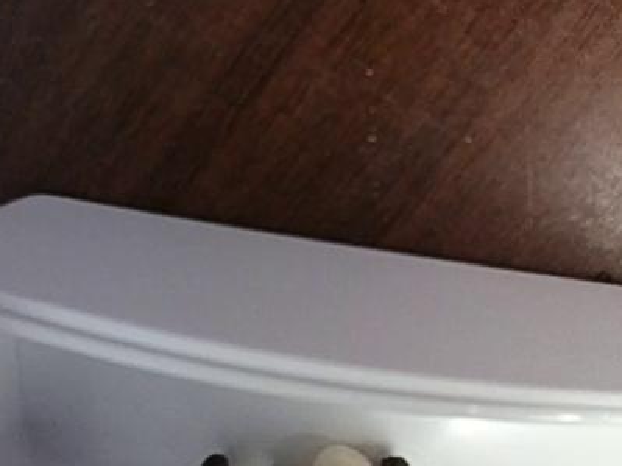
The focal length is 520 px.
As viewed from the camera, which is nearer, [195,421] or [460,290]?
[460,290]

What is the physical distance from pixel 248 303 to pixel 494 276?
0.142ft

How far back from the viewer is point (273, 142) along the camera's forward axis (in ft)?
0.275

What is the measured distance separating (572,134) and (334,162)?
1.65 inches

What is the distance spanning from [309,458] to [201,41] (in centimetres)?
7.8

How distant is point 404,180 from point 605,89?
0.131ft

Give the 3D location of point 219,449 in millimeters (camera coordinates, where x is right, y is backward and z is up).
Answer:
(-18, -96, -42)

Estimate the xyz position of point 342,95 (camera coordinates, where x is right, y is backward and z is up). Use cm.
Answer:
(0.5, -8.2, 2.2)

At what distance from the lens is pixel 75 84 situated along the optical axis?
82 millimetres

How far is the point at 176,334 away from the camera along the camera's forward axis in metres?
0.048

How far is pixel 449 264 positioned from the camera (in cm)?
8.5

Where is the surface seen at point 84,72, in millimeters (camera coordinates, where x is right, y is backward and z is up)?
(-39, -81, 27)

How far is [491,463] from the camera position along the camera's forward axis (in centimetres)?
9.6

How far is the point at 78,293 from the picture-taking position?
5.2 cm

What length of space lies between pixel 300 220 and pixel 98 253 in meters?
0.035

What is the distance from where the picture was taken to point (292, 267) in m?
0.072

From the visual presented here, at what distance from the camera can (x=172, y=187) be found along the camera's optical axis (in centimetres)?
8.6

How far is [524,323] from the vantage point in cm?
6.4
